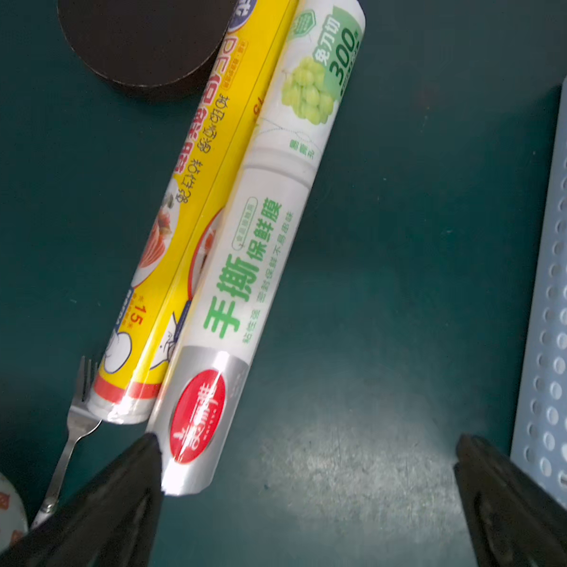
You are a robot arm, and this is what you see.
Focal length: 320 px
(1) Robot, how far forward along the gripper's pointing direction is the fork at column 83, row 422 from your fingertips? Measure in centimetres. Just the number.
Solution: 9.1
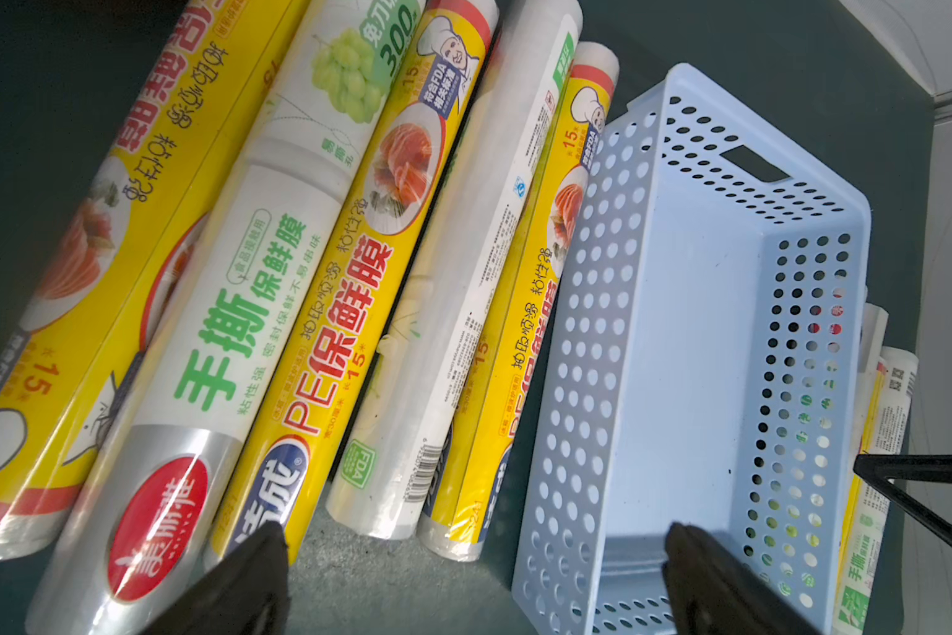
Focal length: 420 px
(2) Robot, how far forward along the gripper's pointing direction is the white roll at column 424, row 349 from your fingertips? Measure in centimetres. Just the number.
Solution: 12.0
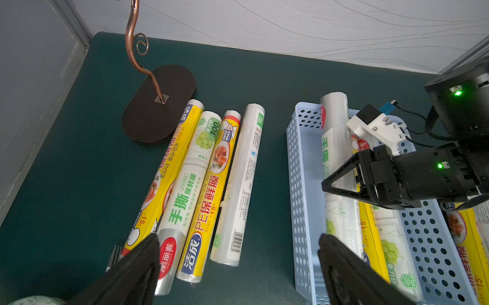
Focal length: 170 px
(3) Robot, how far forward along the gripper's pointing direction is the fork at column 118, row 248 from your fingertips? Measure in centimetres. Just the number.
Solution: 12.2
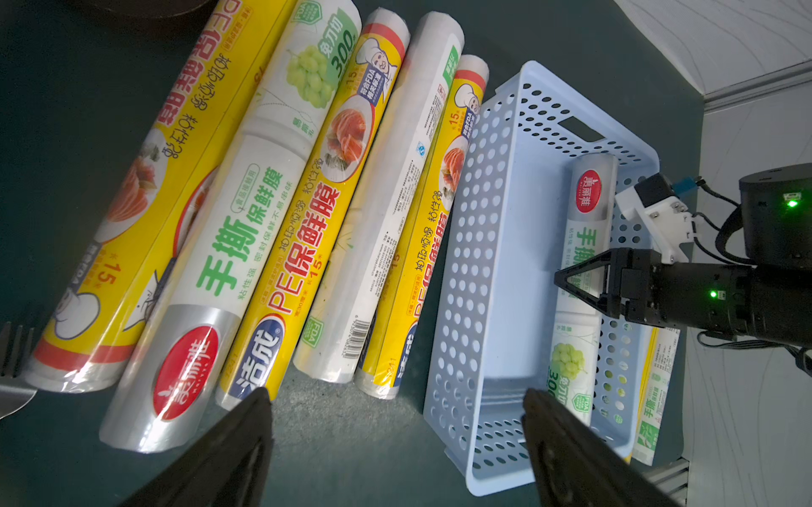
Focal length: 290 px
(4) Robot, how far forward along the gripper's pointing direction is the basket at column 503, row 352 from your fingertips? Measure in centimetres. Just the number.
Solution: 19.2
